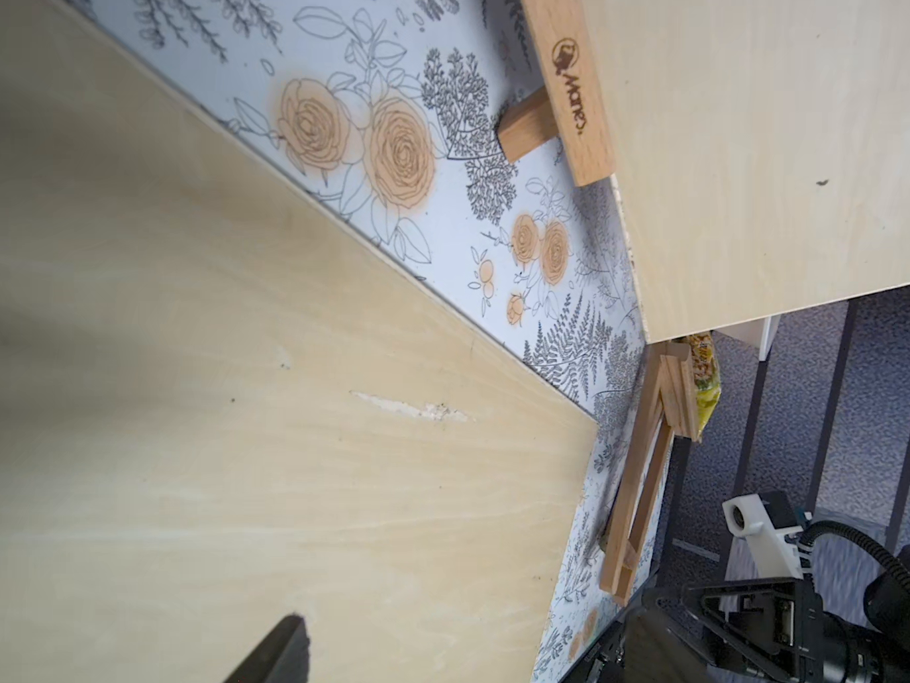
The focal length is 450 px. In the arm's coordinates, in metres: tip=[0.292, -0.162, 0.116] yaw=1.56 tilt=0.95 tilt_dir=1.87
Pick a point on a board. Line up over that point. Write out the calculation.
Board: at (163, 432)
Going straight down, the gripper lands at: (246, 506)
Gap right in the image ≈ -0.021 m
Gap up in the image ≈ 0.030 m
Image right, in the arm's axes = (cos(yaw), sin(yaw)) = (cos(1.56), sin(1.56)) = (0.011, 1.000)
Image up, in the arm's axes = (-sin(yaw), cos(yaw)) = (-1.000, 0.011)
Move = gap right × image right + gap up × image up = -0.021 × (0.011, 1.000) + 0.030 × (-1.000, 0.011) = (-0.030, -0.021) m
New position = tip + move = (0.292, -0.162) + (-0.030, -0.021) = (0.262, -0.183) m
Length of the move = √((-0.030)² + (-0.021)²) = 0.037 m
Lined up to begin with (within 0.02 m)? 0.037 ≥ 0.02, so no
